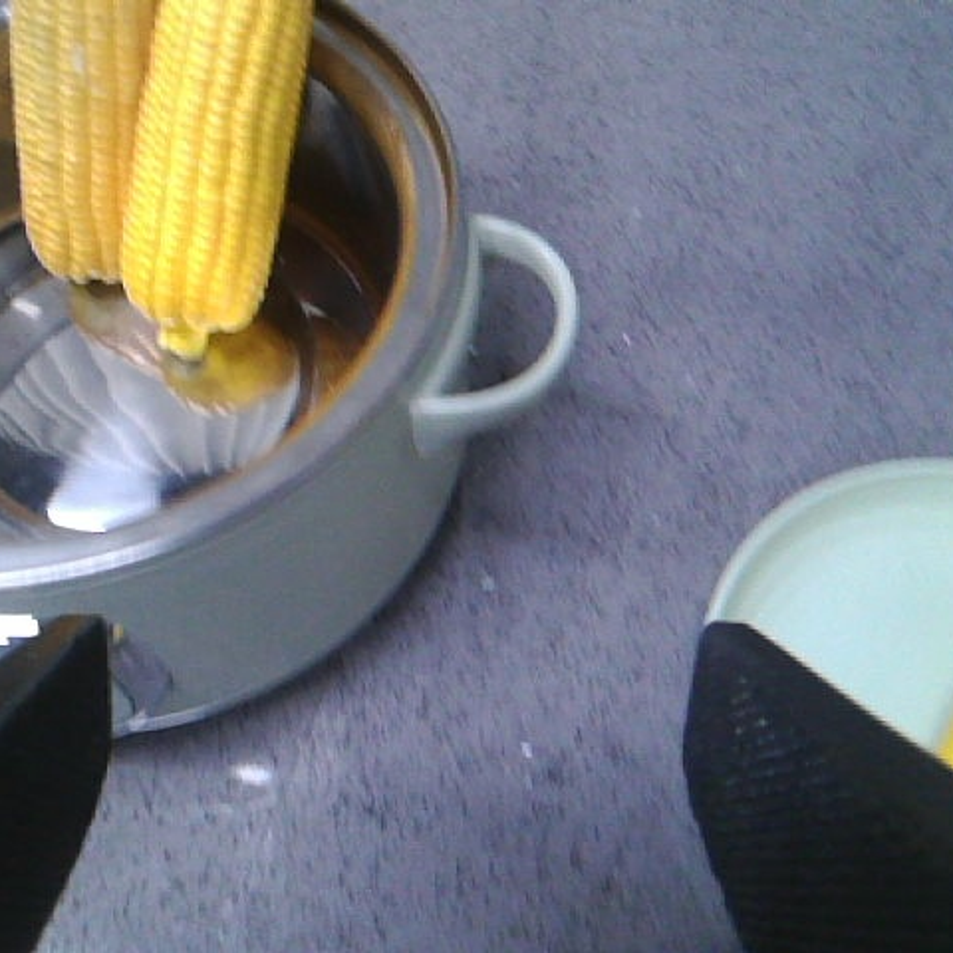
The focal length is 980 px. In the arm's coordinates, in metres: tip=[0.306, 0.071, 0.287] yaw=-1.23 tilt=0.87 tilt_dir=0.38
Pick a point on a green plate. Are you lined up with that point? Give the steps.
Green plate: pixel (888, 574)
Spot straight below the gripper: (426, 878)
Gap right in the picture ≈ 0.165 m
Gap up in the picture ≈ 0.101 m
Picture right, in the arm's axes = (cos(yaw), sin(yaw)) = (cos(-1.23), sin(-1.23)) = (0.334, -0.942)
Picture up, in the arm's axes = (-sin(yaw), cos(yaw)) = (0.942, 0.334)
Move = gap right × picture right + gap up × picture up = 0.165 × (0.334, -0.942) + 0.101 × (0.942, 0.334) = (0.150, -0.122) m
Goal = tip + move = (0.306, 0.071) + (0.150, -0.122) = (0.456, -0.051) m
Distance to move = √(0.150² + (-0.122)²) = 0.193 m
Lined up (within 0.02 m)? 0.193 ≥ 0.02, so no
